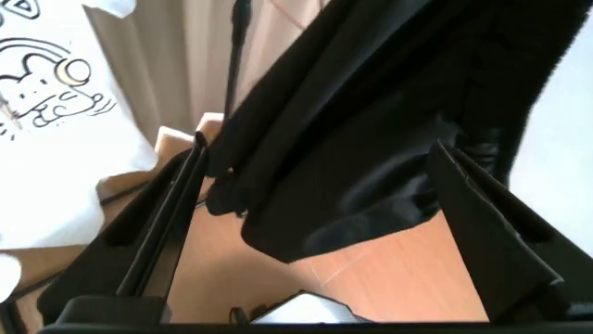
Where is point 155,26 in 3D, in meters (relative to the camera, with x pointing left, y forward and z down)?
(0.341, 0.758, -0.347)

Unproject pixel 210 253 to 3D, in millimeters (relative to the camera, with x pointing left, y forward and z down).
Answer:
(305, 1137, 327)

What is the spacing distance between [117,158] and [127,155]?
0.91 inches

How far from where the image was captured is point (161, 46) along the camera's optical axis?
2.711 feet

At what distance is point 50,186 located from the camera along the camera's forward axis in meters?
0.553

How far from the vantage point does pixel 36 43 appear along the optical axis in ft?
1.350

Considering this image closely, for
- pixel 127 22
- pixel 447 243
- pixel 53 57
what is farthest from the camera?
pixel 447 243

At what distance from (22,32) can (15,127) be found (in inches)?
5.29

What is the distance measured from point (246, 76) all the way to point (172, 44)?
0.370 metres

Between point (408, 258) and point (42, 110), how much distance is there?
4.409 ft

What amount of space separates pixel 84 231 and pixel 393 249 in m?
1.144

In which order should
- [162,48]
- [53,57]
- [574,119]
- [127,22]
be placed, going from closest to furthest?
1. [53,57]
2. [127,22]
3. [162,48]
4. [574,119]

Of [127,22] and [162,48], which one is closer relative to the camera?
[127,22]

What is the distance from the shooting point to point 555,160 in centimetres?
110.5

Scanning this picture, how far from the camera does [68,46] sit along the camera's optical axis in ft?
1.442

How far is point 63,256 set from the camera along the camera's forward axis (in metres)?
1.010

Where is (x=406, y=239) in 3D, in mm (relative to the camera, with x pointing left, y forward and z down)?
(-515, 1376, 334)

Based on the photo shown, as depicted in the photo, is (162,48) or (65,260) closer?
(162,48)

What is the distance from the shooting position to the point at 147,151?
789 millimetres

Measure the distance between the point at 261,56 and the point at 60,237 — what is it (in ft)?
2.739

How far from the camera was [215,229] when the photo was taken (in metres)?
1.176

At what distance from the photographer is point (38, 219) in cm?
54.9

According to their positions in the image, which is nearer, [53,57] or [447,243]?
[53,57]
